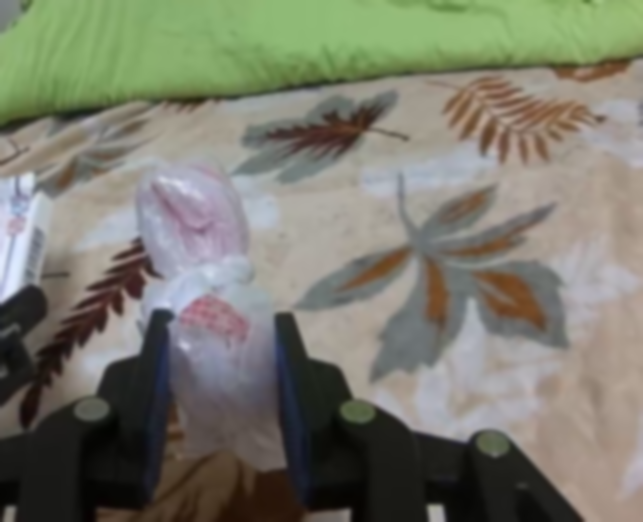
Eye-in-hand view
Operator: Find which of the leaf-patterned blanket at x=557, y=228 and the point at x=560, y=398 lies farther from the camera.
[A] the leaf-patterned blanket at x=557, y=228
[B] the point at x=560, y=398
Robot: A
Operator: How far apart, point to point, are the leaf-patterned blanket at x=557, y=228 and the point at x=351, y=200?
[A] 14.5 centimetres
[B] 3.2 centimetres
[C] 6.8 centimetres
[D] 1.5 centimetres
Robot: A
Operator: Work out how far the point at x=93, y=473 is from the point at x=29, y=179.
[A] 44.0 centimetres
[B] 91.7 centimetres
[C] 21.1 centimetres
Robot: C
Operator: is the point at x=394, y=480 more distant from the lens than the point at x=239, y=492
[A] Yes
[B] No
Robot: B
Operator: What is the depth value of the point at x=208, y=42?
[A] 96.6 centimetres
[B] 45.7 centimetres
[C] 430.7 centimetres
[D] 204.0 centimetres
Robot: B
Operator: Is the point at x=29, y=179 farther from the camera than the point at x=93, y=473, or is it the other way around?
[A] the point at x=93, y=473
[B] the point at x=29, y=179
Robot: B
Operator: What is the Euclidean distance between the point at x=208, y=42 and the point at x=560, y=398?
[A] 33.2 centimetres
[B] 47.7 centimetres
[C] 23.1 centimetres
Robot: B
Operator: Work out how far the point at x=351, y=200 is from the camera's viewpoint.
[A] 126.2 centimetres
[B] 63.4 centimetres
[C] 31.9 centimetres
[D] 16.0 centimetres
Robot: C
